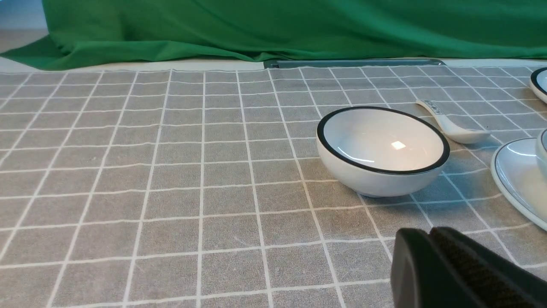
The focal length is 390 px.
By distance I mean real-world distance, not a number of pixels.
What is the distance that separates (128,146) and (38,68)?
0.254 metres

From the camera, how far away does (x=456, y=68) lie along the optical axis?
617 mm

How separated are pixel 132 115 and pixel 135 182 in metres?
0.126

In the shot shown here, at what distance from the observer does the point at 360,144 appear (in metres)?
0.369

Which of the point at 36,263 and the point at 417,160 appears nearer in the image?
the point at 36,263

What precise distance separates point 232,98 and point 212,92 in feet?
0.100

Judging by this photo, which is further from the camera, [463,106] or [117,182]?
[463,106]

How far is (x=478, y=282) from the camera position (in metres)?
0.087

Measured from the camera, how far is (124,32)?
570mm

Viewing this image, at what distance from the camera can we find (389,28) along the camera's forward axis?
619mm

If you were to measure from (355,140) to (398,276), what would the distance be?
265 mm

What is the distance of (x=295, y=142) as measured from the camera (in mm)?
419

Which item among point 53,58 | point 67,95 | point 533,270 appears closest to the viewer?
point 533,270

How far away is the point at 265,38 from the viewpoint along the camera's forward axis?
605 mm

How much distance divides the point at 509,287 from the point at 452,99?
1.635ft

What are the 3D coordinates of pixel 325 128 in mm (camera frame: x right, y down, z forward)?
(46, -28, 349)

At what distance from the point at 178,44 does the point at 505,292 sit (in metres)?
0.570

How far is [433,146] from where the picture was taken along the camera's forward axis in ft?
1.111

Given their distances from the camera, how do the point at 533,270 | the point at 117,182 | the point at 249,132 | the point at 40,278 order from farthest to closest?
1. the point at 249,132
2. the point at 117,182
3. the point at 533,270
4. the point at 40,278

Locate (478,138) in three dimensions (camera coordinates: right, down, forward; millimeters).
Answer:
(218, -21, 416)

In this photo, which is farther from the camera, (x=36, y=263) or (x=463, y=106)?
(x=463, y=106)

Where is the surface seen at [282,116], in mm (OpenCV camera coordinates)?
(9, -50, 464)

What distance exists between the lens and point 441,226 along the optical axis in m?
0.331
